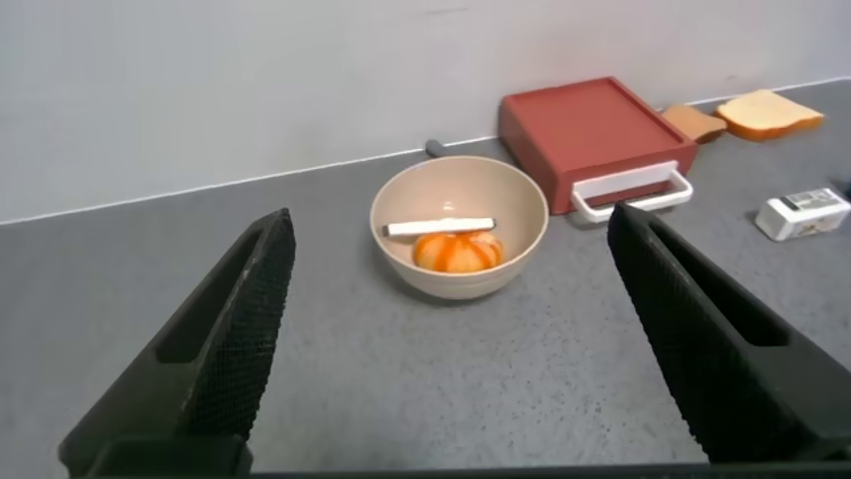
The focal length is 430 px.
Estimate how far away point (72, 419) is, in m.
0.45
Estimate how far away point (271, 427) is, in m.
0.42
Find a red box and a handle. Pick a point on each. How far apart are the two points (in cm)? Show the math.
Red box: pixel (583, 132), depth ≈ 60.8 cm
Handle: pixel (654, 173), depth ≈ 57.3 cm
Offset across the image ≈ 10.5 cm
Depth offset = 60.8 - 57.3 = 3.5 cm
Total distance = √(offset across the image² + depth offset²) = √(10.5² + 3.5²) = 11.1 cm
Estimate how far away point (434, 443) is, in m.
0.40
